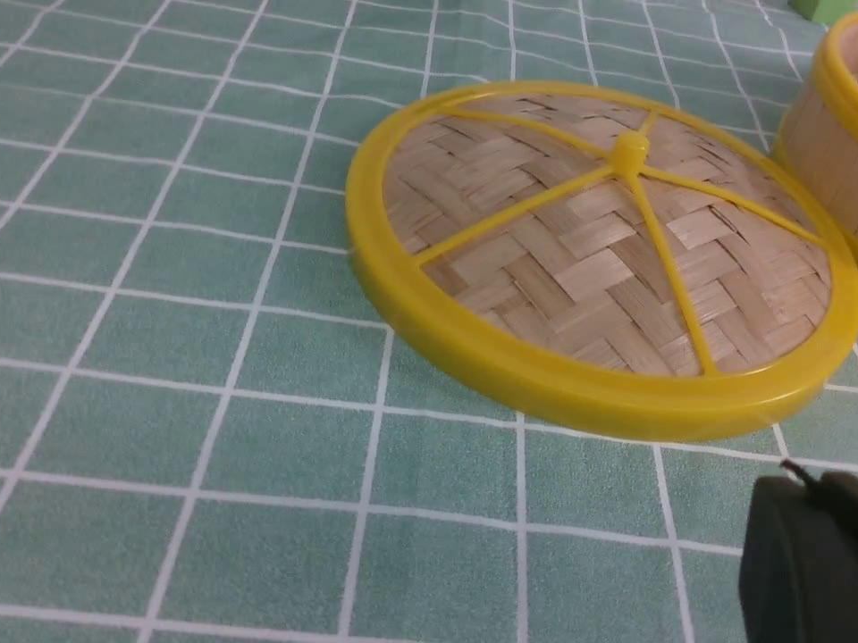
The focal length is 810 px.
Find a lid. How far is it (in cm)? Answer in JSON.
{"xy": [604, 264], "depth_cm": 29.4}
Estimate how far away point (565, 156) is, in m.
0.33
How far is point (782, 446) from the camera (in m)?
0.29
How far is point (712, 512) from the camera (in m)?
0.26
